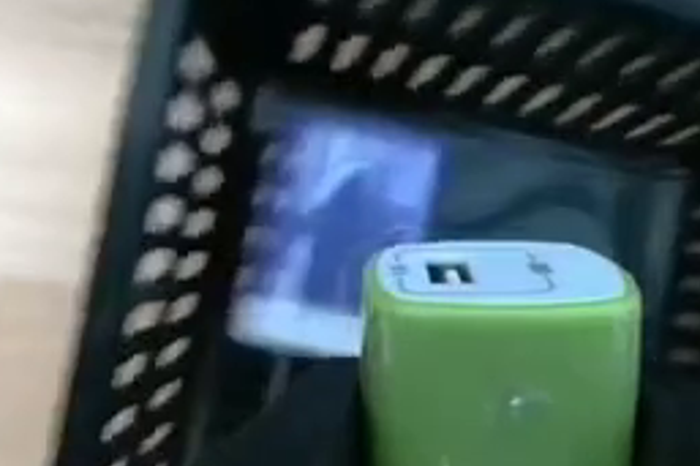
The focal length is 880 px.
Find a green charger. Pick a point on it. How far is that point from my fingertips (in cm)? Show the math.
Where the fingertips would meet: pixel (487, 391), depth ≈ 10.9 cm
Green charger: pixel (499, 361), depth ≈ 8.7 cm
Ahead = object depth − fingertip depth = 8.7 − 10.9 = -2.2 cm
Right of the fingertips ≈ -0.1 cm
Down from the fingertips ≈ -0.7 cm
Distance = √(ahead² + right² + down²) = √((-2.2)² + (-0.1)² + (-0.7)²) = 2.3 cm
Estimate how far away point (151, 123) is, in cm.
10.3
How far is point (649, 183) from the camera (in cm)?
17.1
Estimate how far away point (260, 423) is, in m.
0.084
